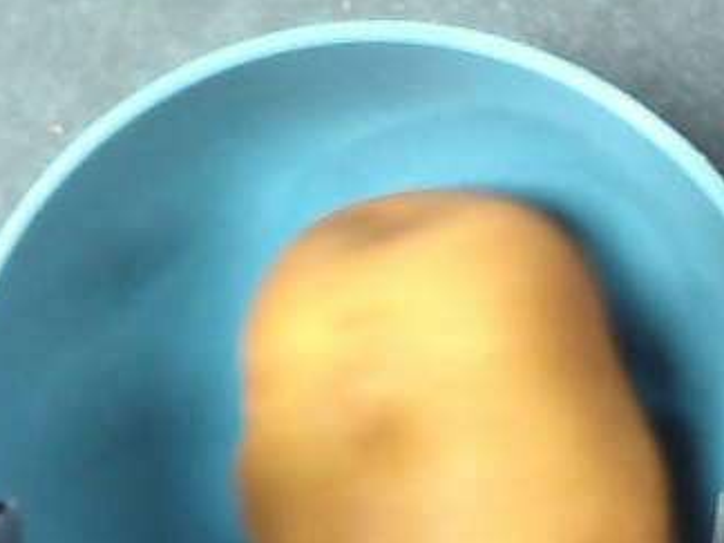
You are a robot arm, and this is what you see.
[request] Compared with the right side of the image, does the left side show more or less of the blue bowl at (88, 403)?
[reply] More
[request] Suppose the image is mirrored so that its left and right trade places. Is the blue bowl at (88, 403) then on the right or left side?
[reply] Right
